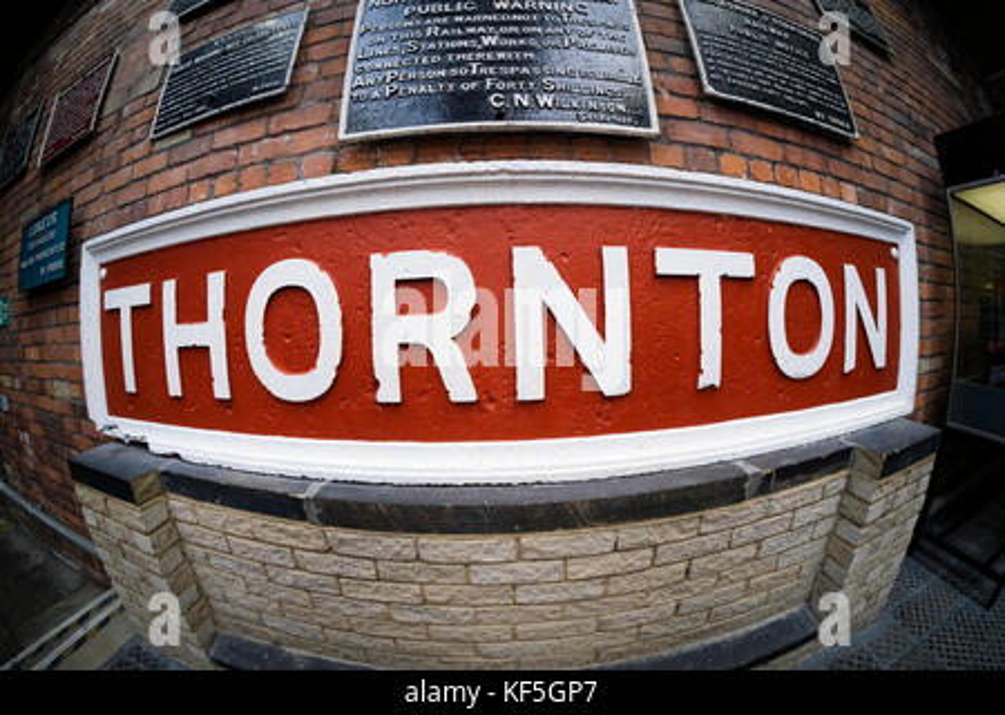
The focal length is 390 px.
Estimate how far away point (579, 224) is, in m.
0.98
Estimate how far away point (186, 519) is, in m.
1.14
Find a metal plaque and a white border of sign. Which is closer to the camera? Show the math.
Metal plaque: at (231, 72), depth ≈ 120.1 cm
White border of sign: at (496, 195), depth ≈ 96.0 cm
Depths: 96.0 < 120.1
Answer: white border of sign
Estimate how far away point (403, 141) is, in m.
1.02
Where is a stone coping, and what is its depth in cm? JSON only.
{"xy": [505, 501], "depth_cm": 94.1}
